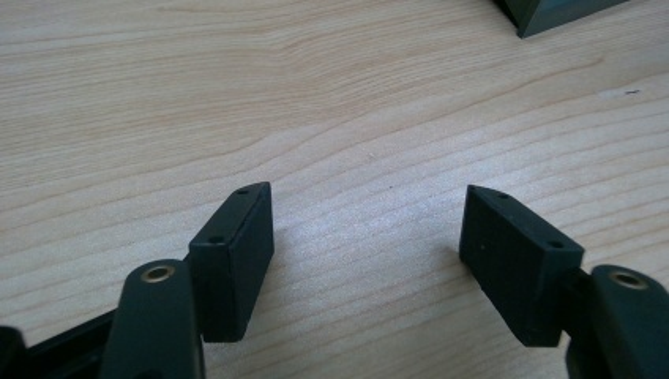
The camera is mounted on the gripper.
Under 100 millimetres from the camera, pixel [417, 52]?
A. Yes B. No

B. No

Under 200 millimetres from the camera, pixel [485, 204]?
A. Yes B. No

A. Yes

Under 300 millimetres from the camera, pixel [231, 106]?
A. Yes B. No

A. Yes

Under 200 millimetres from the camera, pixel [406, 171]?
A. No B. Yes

B. Yes

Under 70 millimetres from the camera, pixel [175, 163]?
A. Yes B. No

B. No

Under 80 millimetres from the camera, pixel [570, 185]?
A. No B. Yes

A. No

